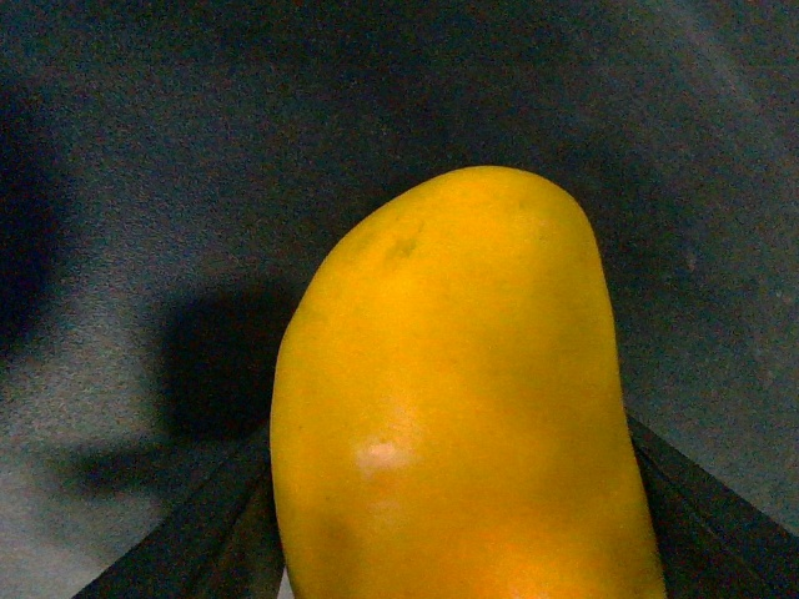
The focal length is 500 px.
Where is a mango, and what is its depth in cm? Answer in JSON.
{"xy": [462, 413], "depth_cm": 6.7}
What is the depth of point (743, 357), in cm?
14.4
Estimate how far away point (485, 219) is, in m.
0.075
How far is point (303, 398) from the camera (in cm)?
7.4
